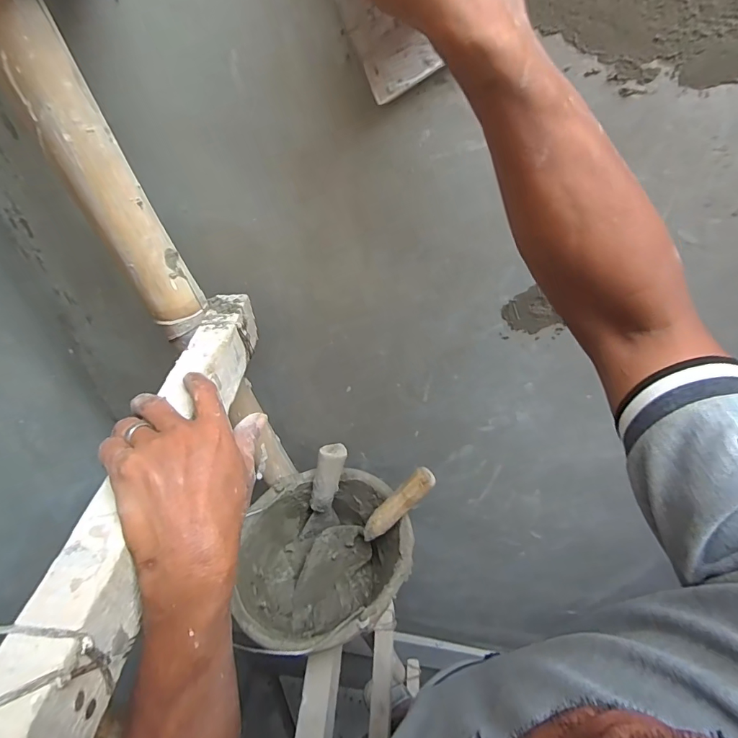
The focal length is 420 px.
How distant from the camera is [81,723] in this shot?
21.8 cm

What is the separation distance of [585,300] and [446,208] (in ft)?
0.53

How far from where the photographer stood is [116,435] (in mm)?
286

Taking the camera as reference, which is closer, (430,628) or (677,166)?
(677,166)

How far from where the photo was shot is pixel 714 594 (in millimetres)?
211

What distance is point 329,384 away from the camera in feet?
1.93

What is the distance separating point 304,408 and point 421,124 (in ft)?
1.36

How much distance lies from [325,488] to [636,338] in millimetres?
448

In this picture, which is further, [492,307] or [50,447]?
[50,447]

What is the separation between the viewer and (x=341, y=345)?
0.54m

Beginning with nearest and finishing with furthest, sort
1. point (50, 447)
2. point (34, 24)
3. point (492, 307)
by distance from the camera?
point (34, 24)
point (492, 307)
point (50, 447)

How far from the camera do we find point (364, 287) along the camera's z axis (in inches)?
18.29

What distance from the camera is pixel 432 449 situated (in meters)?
0.66

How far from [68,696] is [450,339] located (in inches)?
16.91

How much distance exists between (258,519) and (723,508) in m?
0.52

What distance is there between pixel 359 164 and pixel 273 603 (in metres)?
0.58

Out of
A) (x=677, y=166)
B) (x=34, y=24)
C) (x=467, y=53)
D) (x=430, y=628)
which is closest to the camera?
(x=467, y=53)

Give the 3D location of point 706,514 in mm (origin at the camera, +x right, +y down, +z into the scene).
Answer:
(171, 74, 215)

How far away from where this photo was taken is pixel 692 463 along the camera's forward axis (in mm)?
226

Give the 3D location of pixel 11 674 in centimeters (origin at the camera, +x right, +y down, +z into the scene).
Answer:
(-17.0, 14.6, 20.2)

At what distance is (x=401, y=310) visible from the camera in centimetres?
48.2

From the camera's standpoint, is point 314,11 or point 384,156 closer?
point 314,11

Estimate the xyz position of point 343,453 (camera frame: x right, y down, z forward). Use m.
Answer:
(-0.035, 0.116, 0.582)
